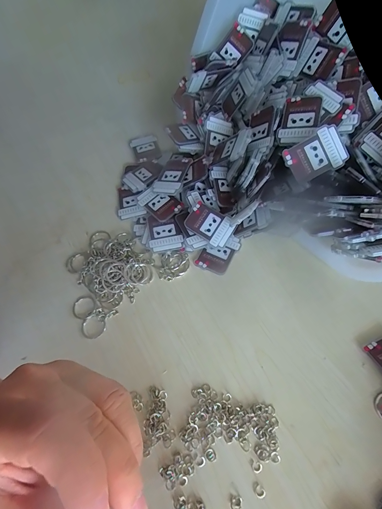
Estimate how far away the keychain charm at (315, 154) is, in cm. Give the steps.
Opposite edges: (286, 166), (341, 139)
Actual span ~ 5.9 cm
Apparent span = sqrt((341 - 286)**2 + (166 - 139)**2) = 61 px
Focal length ~ 280 px
Distance from the camera = focal length * actual span / apparent span = 280 * 5.9 / 61 = 27.1 cm
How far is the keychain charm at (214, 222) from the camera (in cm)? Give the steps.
Opposite edges: (191, 211), (229, 237)
Actual span ~ 5.2 cm
Apparent span = sqrt((229 - 191)**2 + (237 - 211)**2) = 46 px
Distance from the camera = focal length * actual span / apparent span = 280 * 5.2 / 46 = 31.7 cm
